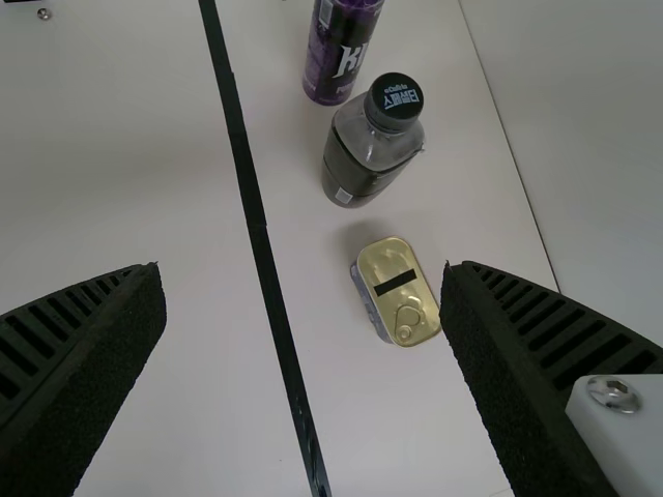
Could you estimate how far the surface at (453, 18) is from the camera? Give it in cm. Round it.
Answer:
Its depth is about 51 cm.
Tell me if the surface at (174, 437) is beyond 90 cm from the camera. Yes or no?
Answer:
No.
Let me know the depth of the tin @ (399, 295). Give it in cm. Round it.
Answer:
Roughly 38 cm.
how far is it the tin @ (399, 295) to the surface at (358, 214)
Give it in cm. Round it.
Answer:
approx 10 cm
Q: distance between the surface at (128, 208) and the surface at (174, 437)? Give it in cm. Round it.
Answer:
Just about 22 cm.
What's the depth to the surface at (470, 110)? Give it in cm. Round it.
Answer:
Somewhere near 49 cm.
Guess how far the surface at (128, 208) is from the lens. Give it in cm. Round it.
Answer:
Somewhere near 40 cm.
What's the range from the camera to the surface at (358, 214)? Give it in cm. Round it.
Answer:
Close to 44 cm.
